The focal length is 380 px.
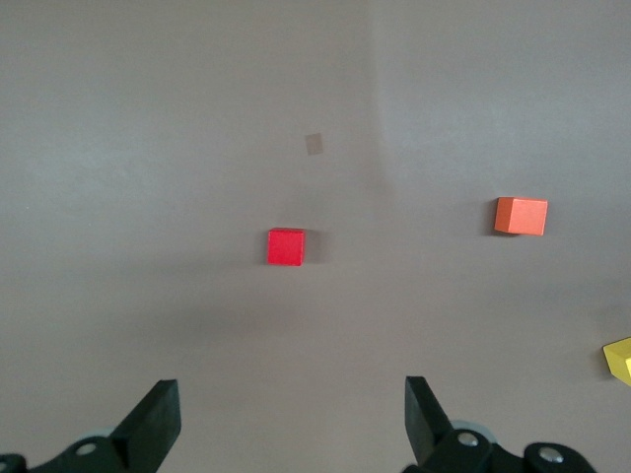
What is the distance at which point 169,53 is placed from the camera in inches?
21.79

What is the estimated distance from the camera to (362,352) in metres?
0.601

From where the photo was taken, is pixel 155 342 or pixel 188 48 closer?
pixel 188 48

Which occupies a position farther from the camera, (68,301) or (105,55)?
(68,301)

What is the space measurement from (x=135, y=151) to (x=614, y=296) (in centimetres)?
76.0

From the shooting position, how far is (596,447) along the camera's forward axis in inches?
23.94

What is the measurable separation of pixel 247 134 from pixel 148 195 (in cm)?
17.9

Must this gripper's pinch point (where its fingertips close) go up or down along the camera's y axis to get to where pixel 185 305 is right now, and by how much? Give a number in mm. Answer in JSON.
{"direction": "down", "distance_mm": 41}

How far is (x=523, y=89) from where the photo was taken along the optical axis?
1.784 ft

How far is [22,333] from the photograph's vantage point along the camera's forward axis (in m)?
0.616

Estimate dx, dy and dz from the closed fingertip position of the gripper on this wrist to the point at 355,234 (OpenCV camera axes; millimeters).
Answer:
(66, -72, 414)

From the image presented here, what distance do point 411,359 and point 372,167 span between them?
1.000 feet

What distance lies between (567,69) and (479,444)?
61.4 cm

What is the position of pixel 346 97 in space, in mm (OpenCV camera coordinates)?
(41, -209, 553)

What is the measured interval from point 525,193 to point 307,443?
0.521 metres

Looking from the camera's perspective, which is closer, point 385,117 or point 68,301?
point 385,117

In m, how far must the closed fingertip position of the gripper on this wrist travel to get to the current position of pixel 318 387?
0.479

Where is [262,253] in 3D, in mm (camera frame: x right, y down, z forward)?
(-86, 20, 587)

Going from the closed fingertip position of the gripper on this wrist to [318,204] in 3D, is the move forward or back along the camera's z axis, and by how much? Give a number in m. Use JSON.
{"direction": "forward", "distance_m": 0.410}

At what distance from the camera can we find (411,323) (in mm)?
592

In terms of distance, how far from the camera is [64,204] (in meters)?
0.587

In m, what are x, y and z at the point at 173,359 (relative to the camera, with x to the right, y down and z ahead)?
(-0.234, 0.191, 0.612)

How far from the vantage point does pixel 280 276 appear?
0.591 meters

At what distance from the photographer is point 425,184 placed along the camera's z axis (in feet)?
1.855

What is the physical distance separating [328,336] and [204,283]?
0.693 ft
